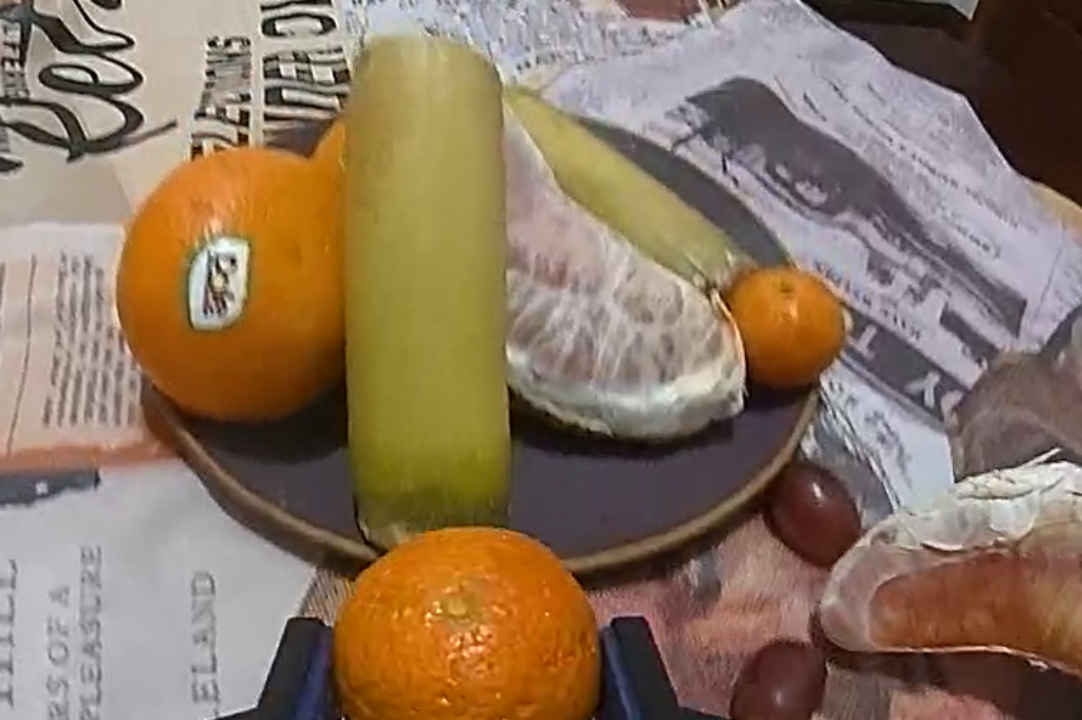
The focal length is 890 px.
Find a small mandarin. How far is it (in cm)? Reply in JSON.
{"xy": [784, 323], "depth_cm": 21.8}
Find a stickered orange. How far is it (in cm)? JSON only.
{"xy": [231, 280], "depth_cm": 18.1}
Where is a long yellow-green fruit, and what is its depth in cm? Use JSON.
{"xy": [425, 301], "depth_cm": 18.0}
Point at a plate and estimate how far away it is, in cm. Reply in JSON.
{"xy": [587, 502], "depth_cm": 21.1}
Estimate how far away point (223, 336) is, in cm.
18.3
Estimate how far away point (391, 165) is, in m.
0.179
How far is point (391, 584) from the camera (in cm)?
11.0
